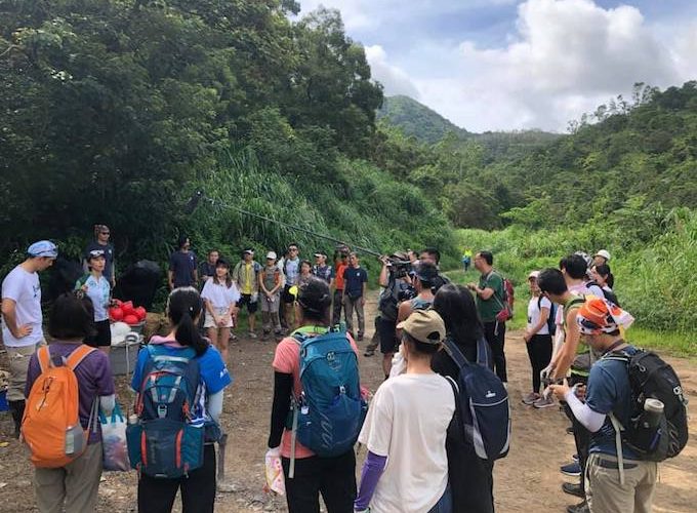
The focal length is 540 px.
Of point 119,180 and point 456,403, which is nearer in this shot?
point 456,403

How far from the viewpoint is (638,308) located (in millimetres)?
11039

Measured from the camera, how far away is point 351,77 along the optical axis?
87.9 ft

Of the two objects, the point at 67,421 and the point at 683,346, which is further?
the point at 683,346

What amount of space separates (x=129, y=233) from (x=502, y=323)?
7.50 metres

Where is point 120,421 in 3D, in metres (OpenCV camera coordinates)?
(-1.25, 0.90, 2.95)

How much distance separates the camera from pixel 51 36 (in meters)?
6.54

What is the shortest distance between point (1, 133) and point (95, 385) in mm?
6143

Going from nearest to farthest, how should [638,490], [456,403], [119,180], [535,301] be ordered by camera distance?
[456,403]
[638,490]
[535,301]
[119,180]

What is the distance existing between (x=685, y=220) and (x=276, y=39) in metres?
12.3

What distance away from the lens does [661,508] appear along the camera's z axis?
13.5 feet

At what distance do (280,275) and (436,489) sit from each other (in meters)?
7.53

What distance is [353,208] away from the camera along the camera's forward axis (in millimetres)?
21062

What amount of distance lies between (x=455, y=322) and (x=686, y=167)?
28.7 m

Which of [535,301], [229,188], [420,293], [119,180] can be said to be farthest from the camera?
[229,188]

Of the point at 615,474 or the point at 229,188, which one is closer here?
the point at 615,474

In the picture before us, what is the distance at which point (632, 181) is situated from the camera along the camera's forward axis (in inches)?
1171

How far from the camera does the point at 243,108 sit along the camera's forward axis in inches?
694

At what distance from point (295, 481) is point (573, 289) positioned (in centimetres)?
267

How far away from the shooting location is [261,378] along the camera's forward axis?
7387 millimetres

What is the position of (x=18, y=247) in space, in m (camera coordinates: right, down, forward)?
(-5.82, -0.15, 9.48)

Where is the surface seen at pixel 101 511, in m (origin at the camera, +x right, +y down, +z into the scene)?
(-1.76, 1.81, 3.82)

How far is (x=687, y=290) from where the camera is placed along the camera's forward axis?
1080 centimetres
